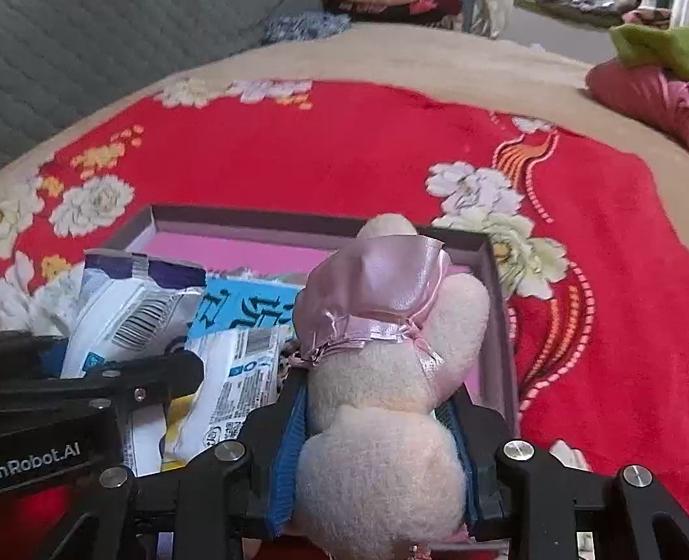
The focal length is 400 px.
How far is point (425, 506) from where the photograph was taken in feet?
0.230

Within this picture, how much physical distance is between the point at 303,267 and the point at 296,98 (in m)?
0.379

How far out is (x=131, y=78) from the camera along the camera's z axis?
0.726 m

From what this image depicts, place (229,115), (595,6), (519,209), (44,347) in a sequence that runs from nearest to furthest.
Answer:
1. (44,347)
2. (519,209)
3. (229,115)
4. (595,6)

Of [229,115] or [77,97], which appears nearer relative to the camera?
[229,115]

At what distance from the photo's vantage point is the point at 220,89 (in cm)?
62.8

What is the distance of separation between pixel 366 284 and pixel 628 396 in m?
0.220

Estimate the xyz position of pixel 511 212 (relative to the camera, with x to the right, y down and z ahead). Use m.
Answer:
(0.162, -0.065, 0.362)

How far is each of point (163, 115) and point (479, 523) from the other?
2.145 ft

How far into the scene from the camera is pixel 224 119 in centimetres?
52.6

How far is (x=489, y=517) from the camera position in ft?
0.204

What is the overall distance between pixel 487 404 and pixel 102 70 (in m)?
0.892

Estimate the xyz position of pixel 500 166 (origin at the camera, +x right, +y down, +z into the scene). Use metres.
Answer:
(0.180, -0.131, 0.426)

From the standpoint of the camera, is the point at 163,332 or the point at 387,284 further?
the point at 163,332

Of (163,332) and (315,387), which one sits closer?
(315,387)

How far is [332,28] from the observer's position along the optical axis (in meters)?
1.241

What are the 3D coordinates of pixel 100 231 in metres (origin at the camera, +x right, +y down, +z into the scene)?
(-0.240, -0.045, 0.337)

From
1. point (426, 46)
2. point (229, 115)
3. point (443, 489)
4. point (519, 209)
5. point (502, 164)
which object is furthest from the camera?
point (426, 46)

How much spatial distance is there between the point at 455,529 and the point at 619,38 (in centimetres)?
104.1

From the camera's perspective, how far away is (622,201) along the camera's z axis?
14.96 inches

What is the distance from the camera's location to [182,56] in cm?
85.7

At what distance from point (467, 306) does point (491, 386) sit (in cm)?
12.5

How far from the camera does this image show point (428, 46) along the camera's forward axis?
1087mm
